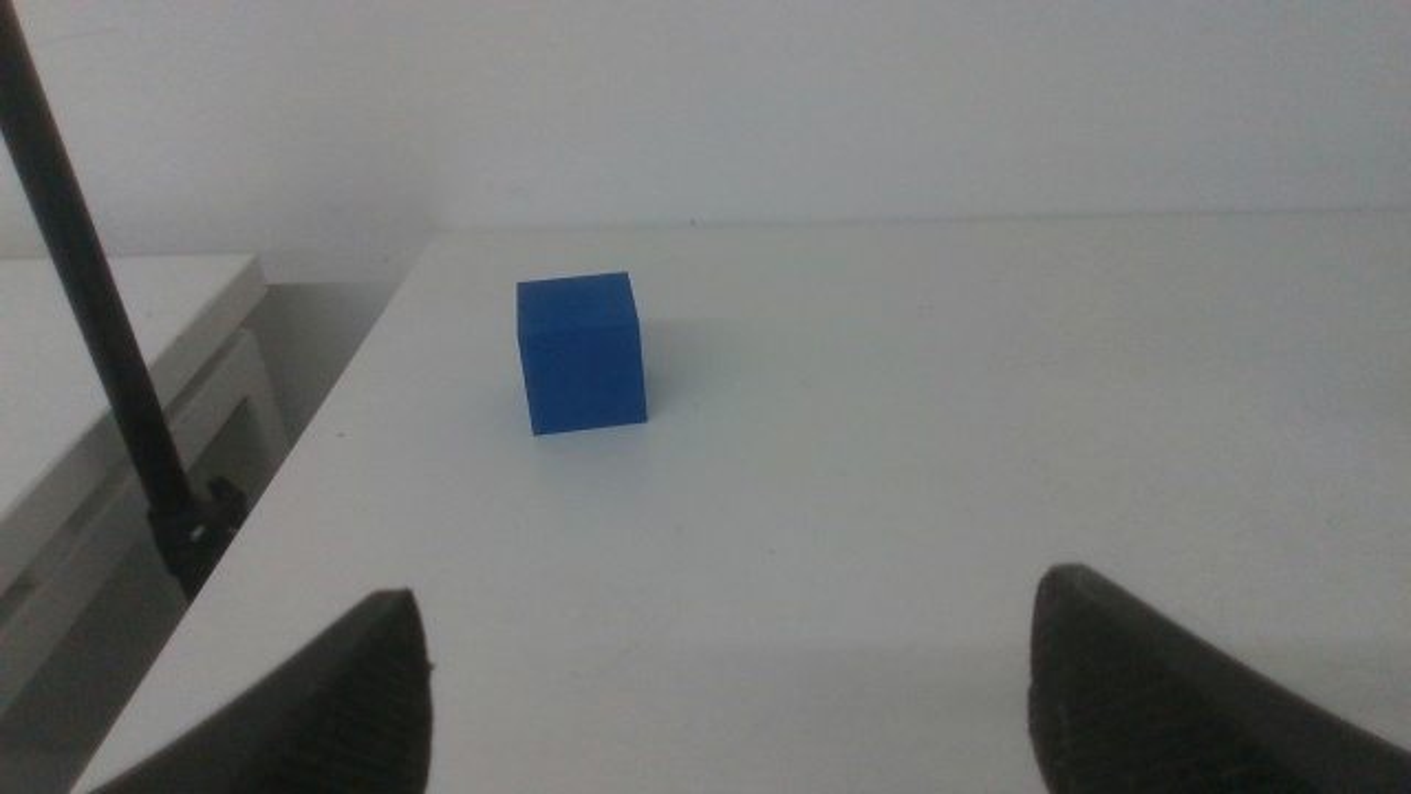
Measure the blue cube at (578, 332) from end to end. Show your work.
True span: about 6.9 cm
Edges: (572, 279), (589, 426)
Span in pixels = sqrt((589 - 572)^2 + (426 - 279)^2) = 148 px
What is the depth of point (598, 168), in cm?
63.7
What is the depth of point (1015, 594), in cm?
34.9
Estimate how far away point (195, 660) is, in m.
0.340
